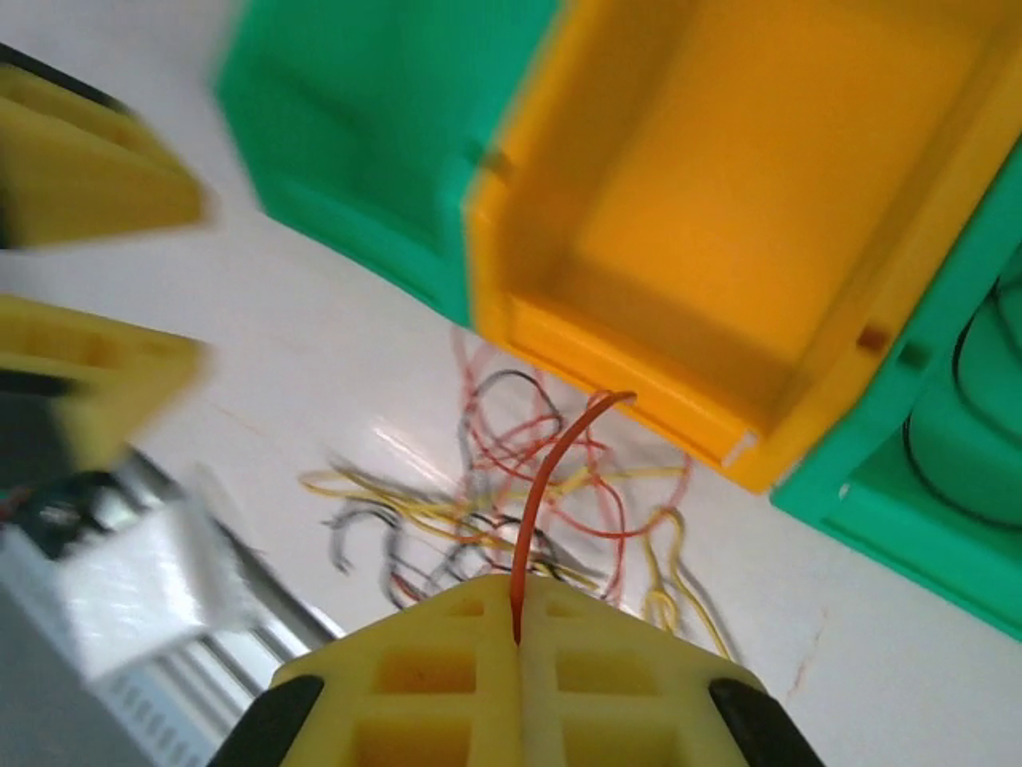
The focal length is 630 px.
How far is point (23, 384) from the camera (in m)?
0.131
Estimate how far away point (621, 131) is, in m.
0.238
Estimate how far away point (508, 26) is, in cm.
26.8
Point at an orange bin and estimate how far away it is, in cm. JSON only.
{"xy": [725, 195], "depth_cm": 23.8}
